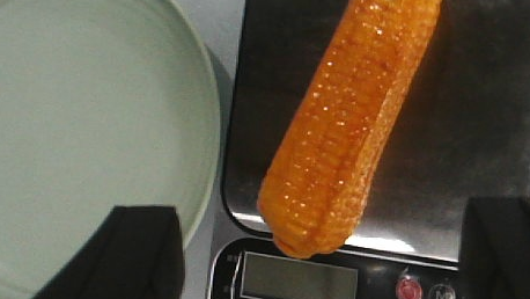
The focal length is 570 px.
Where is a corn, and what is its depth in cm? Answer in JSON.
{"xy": [315, 188], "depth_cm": 21.8}
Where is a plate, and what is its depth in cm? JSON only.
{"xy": [81, 95], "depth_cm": 31.9}
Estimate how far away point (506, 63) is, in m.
0.25
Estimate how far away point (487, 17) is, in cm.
25.4
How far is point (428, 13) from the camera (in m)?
0.23
